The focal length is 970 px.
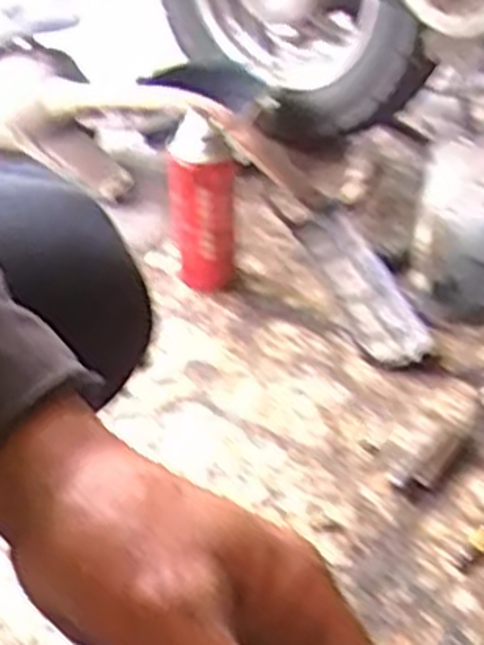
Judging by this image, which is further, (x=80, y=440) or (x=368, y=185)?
(x=368, y=185)

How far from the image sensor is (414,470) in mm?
747

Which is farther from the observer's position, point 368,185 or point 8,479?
point 368,185

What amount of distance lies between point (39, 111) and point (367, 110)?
37.3 cm

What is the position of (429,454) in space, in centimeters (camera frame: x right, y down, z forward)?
(14.3, 10.1, 76.3)

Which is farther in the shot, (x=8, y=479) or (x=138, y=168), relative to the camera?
(x=138, y=168)

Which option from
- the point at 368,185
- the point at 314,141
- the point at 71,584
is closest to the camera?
the point at 71,584

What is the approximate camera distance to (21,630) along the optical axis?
62.4 cm

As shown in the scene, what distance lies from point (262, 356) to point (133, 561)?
0.598 metres

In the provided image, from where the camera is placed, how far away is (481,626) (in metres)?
0.635

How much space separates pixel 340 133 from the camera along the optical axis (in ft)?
3.654

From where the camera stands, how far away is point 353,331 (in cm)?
87.7

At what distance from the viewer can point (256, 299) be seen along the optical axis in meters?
0.933

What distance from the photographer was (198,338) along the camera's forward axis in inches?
34.40

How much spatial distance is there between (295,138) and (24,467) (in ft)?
2.974

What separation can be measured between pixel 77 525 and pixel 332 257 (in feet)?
2.249

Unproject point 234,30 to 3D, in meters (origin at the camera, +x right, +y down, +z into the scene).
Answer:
(-0.010, -0.352, 1.164)

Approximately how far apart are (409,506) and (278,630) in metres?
0.444

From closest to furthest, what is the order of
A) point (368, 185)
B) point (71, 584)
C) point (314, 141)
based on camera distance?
point (71, 584), point (368, 185), point (314, 141)

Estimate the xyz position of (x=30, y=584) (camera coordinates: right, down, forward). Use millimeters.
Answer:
(-68, 84, 309)

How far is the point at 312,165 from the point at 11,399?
32.08 inches

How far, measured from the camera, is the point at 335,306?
0.907 meters

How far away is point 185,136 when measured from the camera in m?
0.849
